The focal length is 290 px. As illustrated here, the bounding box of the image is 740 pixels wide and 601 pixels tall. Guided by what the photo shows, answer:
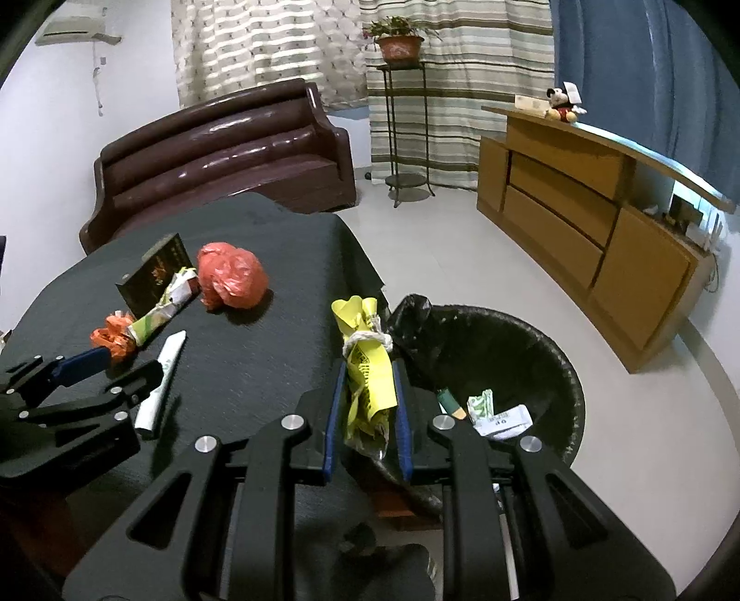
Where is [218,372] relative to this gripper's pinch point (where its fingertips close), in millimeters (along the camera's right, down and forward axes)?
(-100, 11, 34)

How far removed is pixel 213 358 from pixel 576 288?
46.68 inches

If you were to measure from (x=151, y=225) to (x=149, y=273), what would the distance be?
1.295ft

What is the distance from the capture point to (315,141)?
5.644 ft

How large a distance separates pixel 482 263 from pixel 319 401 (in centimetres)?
124.8

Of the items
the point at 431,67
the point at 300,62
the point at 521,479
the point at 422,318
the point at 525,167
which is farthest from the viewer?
the point at 300,62

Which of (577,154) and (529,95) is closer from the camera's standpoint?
(577,154)

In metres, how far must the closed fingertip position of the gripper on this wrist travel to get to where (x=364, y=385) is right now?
0.018

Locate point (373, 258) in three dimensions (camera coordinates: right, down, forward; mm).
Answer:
(18, -191, 1312)

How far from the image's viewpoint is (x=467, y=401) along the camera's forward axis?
330 mm

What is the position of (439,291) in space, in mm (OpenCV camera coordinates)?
(271, -32, 1088)

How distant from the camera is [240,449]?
0.068 metres

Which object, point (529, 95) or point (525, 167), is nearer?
point (525, 167)

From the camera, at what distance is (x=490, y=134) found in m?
1.487

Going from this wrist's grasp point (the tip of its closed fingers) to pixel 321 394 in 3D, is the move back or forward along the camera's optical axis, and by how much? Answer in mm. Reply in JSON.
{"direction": "back", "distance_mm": 36}

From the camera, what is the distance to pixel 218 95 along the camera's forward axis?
5.069ft

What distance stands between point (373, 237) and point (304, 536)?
1.437 metres

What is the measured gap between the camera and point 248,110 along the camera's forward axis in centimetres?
158.6

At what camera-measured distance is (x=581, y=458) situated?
1.660ft

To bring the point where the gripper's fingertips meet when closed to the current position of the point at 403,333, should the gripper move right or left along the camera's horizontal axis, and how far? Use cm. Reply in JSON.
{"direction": "right", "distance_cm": 3.5}

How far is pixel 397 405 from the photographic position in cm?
9.1

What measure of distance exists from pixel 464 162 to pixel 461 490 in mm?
2043

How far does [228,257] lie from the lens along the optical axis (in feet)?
0.634

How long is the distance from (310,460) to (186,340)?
179 millimetres

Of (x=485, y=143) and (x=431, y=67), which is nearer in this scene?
(x=485, y=143)

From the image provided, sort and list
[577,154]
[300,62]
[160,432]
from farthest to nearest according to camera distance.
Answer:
[300,62], [577,154], [160,432]

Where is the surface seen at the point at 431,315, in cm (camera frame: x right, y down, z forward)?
(7.0, 1.8, 31.9)
